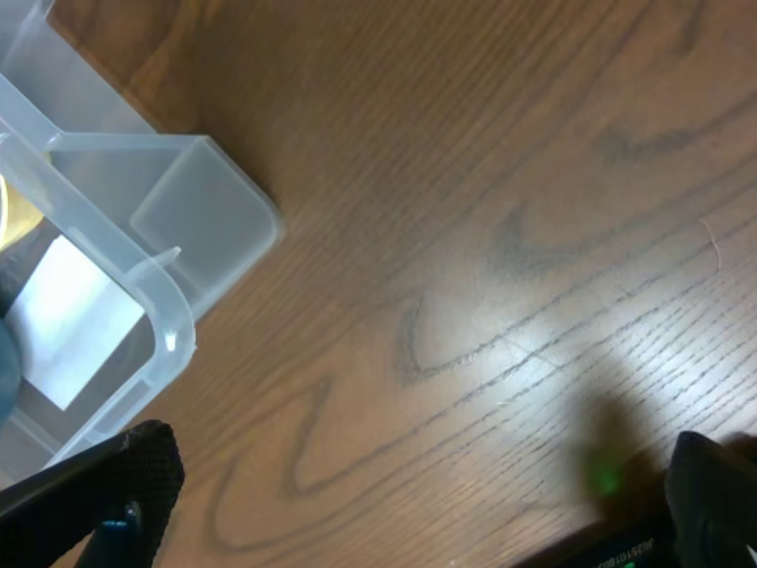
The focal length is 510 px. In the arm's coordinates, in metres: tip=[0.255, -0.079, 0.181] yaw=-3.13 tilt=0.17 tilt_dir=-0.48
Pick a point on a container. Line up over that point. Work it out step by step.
Container: at (142, 191)
Spot straight below the gripper: (471, 224)
Offset right in the picture ≈ -0.190 m
Offset up in the picture ≈ 0.013 m
Picture right, in the arm's axes = (cos(yaw), sin(yaw)) = (cos(-3.13), sin(-3.13)) = (-1.000, -0.012)
Picture up, in the arm's axes = (-sin(yaw), cos(yaw)) = (0.012, -1.000)
Move = offset right * picture right + offset up * picture up = -0.190 * (-1.000, -0.012) + 0.013 * (0.012, -1.000) = (0.190, -0.011) m
Goal = tip + move = (0.255, -0.079) + (0.190, -0.011) = (0.445, -0.090) m
Distance to move = sqrt(0.190^2 + (-0.011)^2) = 0.190 m
Already lined up (within 0.02 m)? 0.190 >= 0.02, so no
